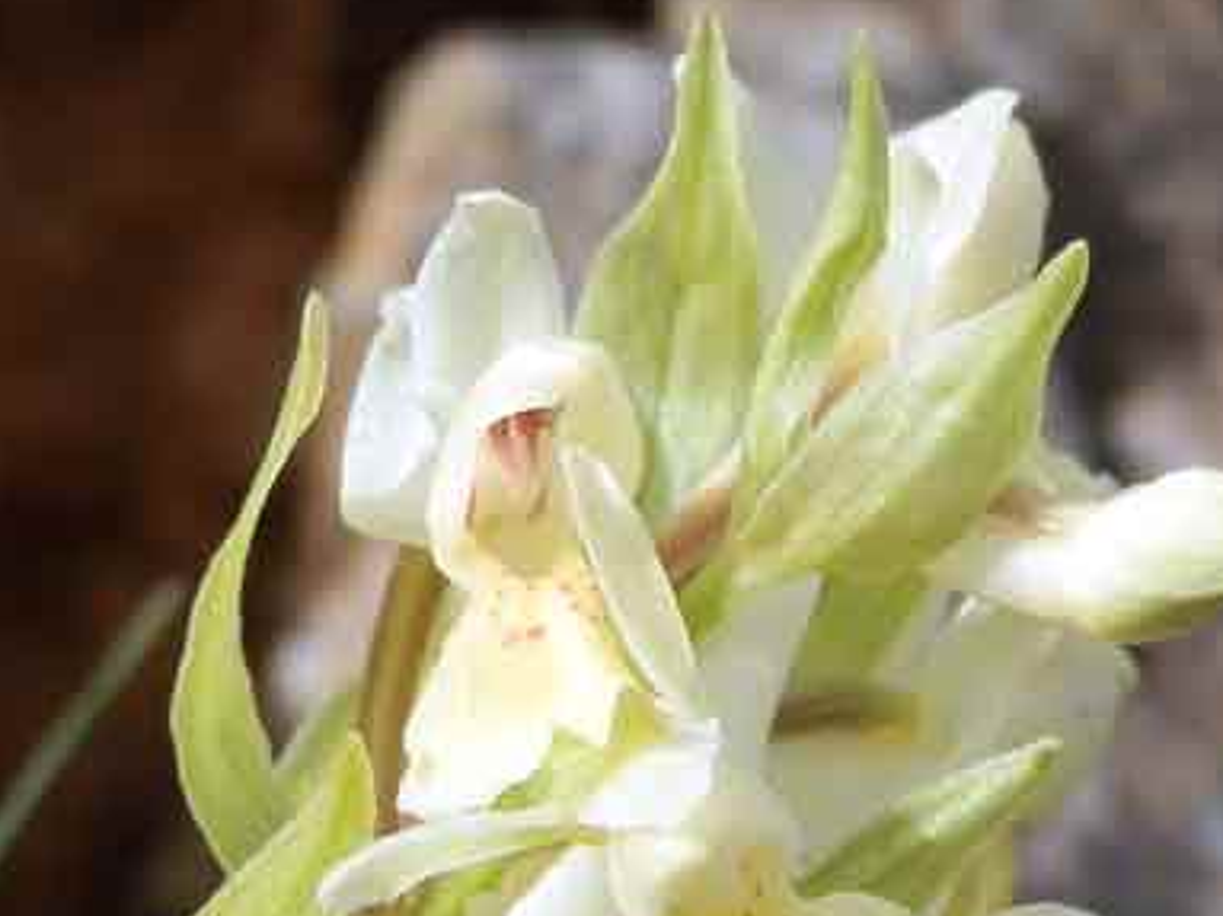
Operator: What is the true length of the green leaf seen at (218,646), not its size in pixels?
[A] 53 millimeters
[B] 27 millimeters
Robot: [B]
